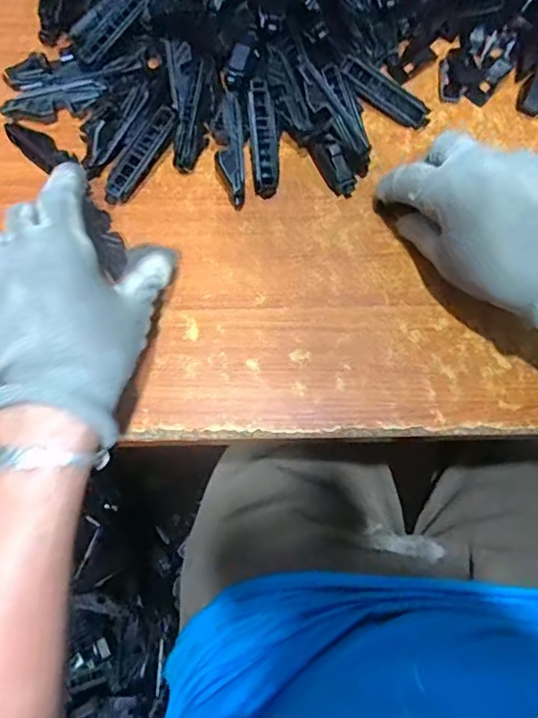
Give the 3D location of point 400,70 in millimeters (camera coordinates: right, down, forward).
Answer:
(104, -229, 423)

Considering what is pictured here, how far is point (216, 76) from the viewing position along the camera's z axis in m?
0.381

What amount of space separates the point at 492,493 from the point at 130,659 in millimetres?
448

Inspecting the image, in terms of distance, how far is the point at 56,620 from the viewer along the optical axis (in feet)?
0.859

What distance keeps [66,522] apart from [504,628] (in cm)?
28.6

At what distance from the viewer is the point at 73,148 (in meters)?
0.412

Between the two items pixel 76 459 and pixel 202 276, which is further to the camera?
pixel 202 276

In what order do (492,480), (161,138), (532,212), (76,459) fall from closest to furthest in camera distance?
(76,459)
(532,212)
(161,138)
(492,480)

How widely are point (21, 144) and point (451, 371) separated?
1.141 feet

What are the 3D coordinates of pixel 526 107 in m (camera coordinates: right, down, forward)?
(0.199, -0.194, 0.413)

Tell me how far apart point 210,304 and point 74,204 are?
107 millimetres

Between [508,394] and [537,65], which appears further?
[537,65]

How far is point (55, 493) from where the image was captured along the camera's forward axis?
0.856 feet

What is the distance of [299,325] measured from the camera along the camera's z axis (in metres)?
0.363

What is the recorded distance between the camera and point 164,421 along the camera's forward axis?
1.124 ft

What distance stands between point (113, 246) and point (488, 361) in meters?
0.266

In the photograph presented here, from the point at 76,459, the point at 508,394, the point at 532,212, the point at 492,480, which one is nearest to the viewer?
the point at 76,459

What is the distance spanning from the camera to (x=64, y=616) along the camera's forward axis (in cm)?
26.8

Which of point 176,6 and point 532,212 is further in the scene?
point 176,6

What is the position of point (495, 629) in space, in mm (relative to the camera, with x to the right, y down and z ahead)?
(148, 177, 350)

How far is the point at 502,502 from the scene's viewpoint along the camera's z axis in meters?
0.501

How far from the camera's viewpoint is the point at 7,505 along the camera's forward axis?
10.04 inches

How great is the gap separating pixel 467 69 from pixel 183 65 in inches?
8.56
